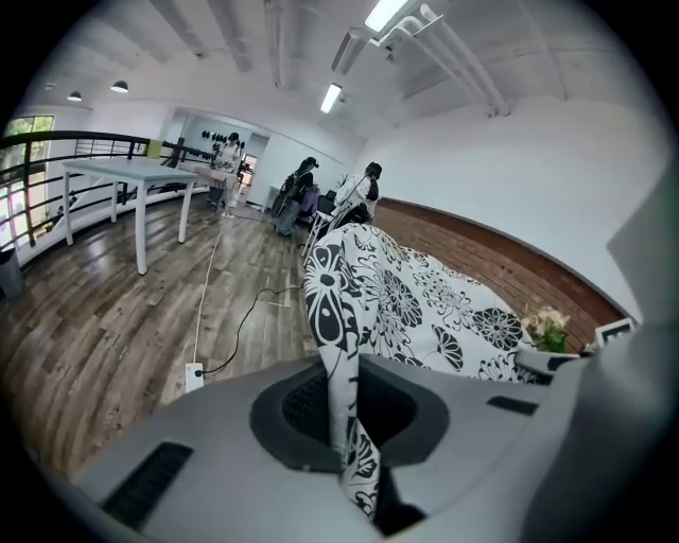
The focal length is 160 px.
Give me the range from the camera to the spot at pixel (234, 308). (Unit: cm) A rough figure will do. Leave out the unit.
105

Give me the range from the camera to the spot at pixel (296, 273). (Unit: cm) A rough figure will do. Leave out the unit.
193

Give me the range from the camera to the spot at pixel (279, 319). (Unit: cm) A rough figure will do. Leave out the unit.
118

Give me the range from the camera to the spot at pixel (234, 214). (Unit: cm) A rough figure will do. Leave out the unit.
271

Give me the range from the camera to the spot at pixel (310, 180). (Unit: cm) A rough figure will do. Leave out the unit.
250

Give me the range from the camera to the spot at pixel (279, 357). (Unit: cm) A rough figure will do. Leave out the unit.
91

